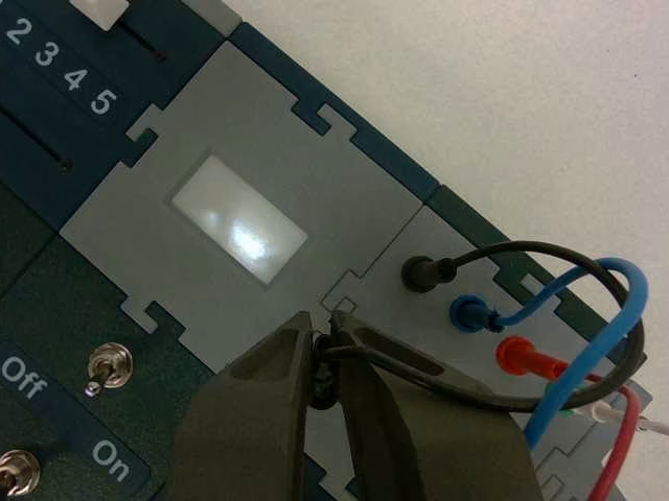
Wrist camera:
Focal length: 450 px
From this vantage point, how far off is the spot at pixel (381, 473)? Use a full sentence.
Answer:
Looking through the camera, the spot at pixel (381, 473) is about 10.3 cm away.
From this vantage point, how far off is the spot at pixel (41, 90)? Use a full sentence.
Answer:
Looking through the camera, the spot at pixel (41, 90) is about 16.1 cm away.
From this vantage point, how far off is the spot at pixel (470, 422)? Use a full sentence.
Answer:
Looking through the camera, the spot at pixel (470, 422) is about 7.5 cm away.
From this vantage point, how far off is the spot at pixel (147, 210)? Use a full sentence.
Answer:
Looking through the camera, the spot at pixel (147, 210) is about 16.3 cm away.
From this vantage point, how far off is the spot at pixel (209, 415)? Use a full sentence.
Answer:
Looking through the camera, the spot at pixel (209, 415) is about 7.3 cm away.
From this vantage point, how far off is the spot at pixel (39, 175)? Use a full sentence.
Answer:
Looking through the camera, the spot at pixel (39, 175) is about 16.0 cm away.
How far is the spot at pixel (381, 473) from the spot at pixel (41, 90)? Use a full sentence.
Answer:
The spot at pixel (381, 473) and the spot at pixel (41, 90) sit about 17.8 cm from each other.
